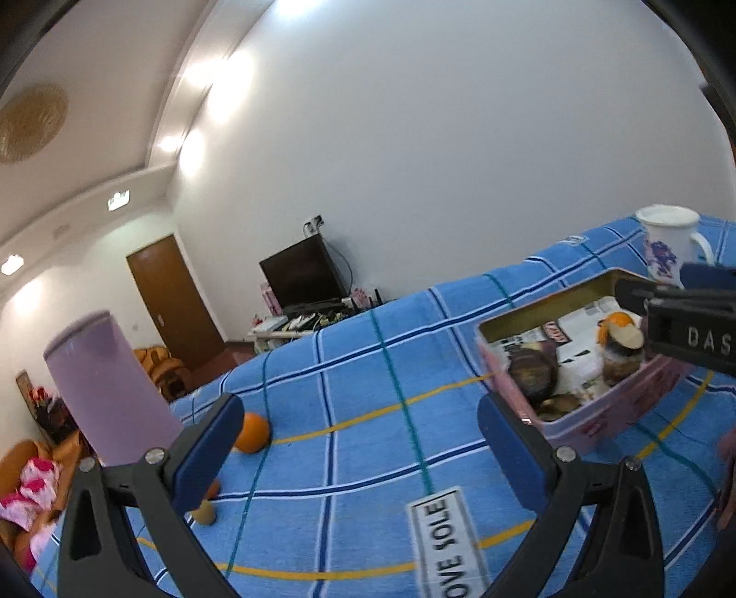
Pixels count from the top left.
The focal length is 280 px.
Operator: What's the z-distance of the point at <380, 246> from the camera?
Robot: 157.8cm
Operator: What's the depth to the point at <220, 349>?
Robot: 407.1cm
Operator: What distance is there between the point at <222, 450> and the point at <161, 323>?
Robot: 444.4cm
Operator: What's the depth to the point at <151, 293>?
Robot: 335.8cm
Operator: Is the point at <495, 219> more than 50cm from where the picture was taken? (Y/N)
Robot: Y
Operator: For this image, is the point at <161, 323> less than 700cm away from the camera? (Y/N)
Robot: Y
